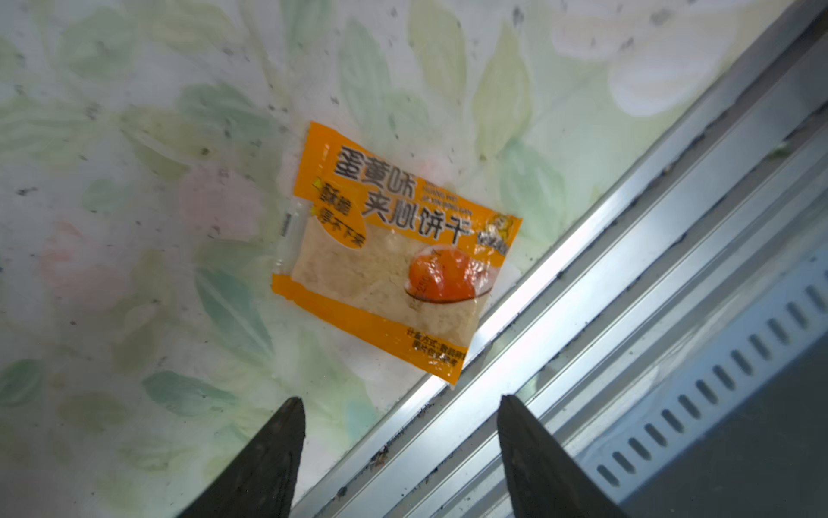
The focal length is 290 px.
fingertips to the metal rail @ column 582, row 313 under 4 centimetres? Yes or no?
No

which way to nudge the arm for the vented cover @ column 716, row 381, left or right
Right!

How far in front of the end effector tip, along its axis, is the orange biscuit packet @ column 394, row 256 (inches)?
About 1.9 inches, forward only.

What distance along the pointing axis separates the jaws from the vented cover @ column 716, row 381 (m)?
0.039 metres from the fingertips.

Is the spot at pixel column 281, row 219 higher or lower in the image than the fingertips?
The spot at pixel column 281, row 219 is higher in the image.

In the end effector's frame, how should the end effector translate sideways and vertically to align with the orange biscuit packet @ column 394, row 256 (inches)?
Go 0.2 inches left and 1.2 inches up.

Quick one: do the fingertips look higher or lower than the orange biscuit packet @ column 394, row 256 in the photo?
In the photo, the fingertips appear lower than the orange biscuit packet @ column 394, row 256.

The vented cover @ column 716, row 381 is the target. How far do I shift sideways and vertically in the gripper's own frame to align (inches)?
You'd move 6.1 inches right and 1.3 inches down.

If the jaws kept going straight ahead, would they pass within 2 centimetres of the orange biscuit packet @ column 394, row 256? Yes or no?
No

